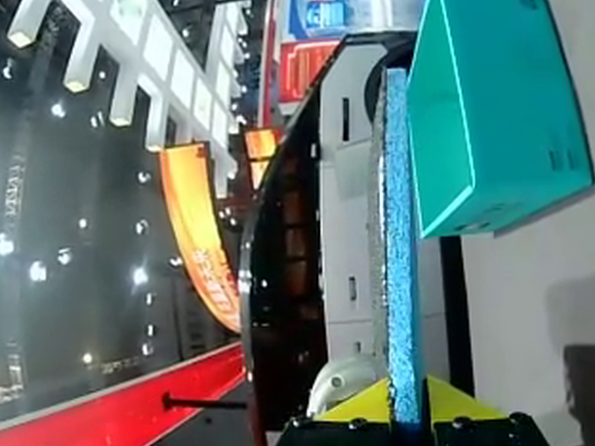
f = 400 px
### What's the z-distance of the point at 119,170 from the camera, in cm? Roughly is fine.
604

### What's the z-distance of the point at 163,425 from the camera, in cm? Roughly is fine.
590

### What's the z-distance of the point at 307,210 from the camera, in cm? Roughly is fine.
278

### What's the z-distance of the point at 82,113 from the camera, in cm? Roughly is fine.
541

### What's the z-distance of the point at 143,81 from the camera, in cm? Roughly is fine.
631

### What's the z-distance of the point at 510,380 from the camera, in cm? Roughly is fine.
63

